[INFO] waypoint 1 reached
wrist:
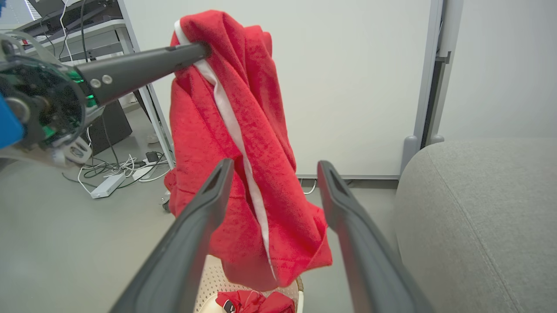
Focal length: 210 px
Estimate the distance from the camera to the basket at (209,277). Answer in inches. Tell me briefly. Around 20.6 inches.
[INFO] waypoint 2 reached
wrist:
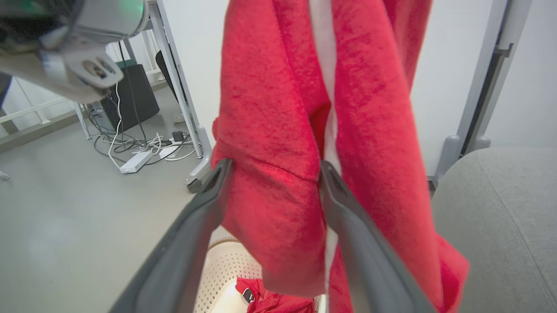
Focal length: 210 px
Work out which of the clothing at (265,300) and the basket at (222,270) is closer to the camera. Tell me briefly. Closer: the clothing
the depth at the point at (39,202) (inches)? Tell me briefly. That's 40.1 inches.
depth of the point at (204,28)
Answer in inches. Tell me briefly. Roughly 28.6 inches from the viewpoint.
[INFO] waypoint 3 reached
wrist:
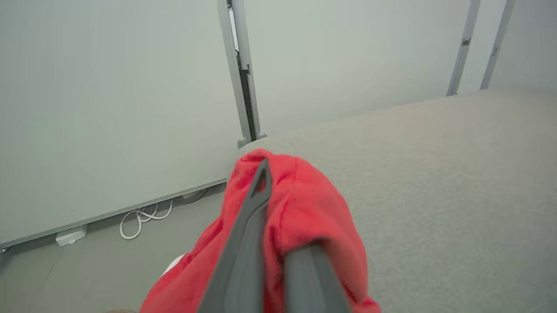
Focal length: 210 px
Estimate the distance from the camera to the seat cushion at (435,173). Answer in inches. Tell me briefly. Looks like 13.3 inches.
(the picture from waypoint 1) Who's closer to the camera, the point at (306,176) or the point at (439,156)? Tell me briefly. The point at (439,156) is closer.
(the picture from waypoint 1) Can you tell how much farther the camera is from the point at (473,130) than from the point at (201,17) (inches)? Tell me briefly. About 20.9 inches.
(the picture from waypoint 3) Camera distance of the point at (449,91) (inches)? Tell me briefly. Its depth is about 43.5 inches.
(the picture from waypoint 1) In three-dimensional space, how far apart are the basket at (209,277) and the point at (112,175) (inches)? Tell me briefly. 44.0 inches
